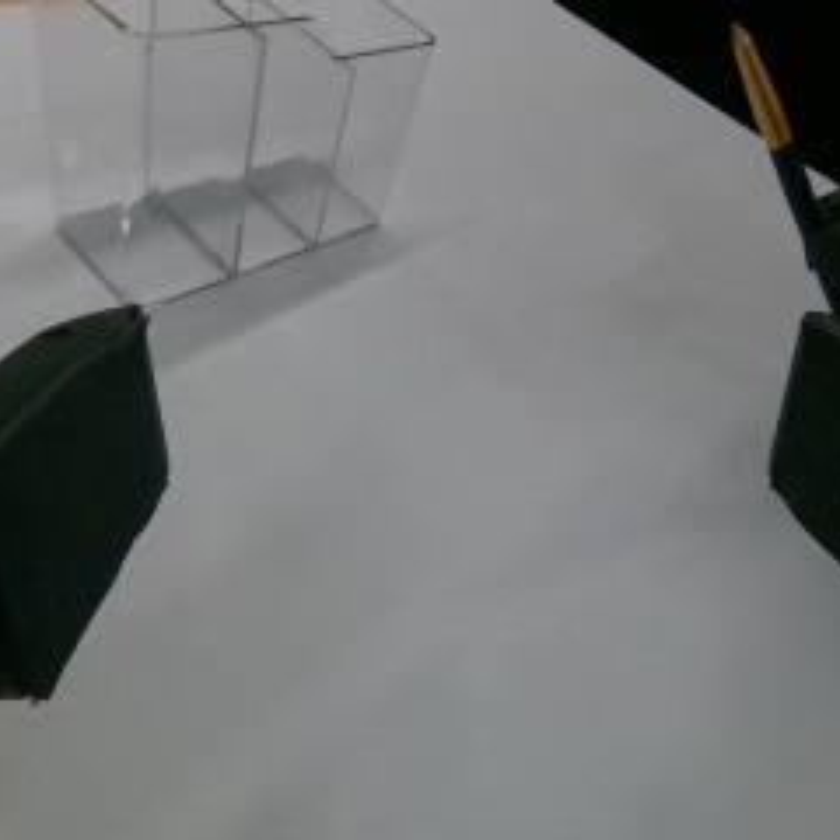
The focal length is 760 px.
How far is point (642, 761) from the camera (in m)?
0.216
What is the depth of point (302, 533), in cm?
23.3
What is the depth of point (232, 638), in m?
0.206
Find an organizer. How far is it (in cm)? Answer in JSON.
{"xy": [232, 103], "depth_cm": 23.4}
